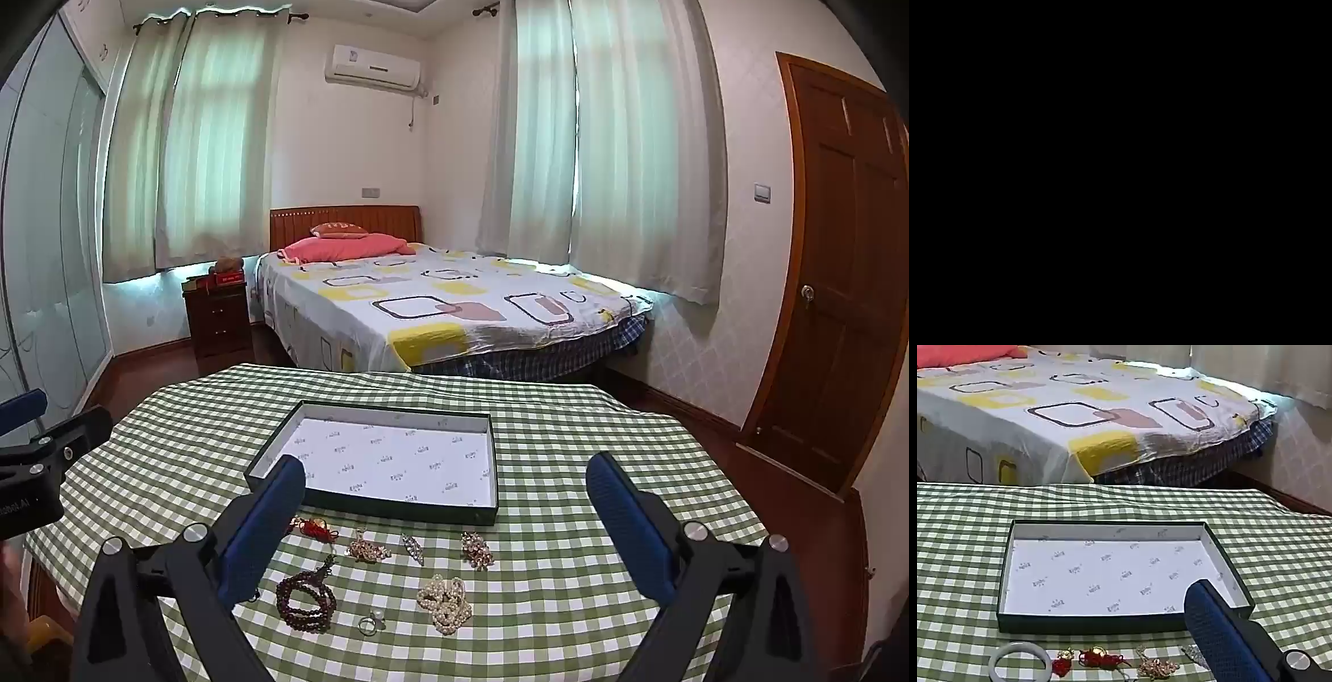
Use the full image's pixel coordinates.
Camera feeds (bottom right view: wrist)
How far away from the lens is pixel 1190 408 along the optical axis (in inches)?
54.05

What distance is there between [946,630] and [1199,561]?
0.389 m

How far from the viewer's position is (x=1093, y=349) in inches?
91.43

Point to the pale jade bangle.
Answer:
(1020,666)

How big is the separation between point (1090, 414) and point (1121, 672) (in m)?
0.797

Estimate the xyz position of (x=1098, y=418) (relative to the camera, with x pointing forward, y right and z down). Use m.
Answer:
(0.999, -0.070, -0.269)

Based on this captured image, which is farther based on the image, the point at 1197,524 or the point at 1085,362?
the point at 1085,362

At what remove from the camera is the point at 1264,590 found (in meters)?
0.532

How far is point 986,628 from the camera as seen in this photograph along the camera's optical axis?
397 millimetres

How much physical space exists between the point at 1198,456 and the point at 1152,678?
0.963 metres

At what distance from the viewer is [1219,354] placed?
1801 mm

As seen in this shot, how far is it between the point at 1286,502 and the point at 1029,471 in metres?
1.582

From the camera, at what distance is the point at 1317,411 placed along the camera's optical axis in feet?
5.388

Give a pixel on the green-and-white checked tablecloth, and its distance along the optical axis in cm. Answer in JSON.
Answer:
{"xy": [932, 552], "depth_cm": 49.7}

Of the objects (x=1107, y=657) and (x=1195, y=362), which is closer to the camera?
(x=1107, y=657)

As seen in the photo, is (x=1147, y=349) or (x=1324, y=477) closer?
(x=1324, y=477)

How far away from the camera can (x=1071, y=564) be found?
52.7 cm

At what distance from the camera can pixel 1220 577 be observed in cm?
54.4

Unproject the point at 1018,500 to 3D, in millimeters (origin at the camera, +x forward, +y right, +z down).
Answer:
(672, -202, -24)
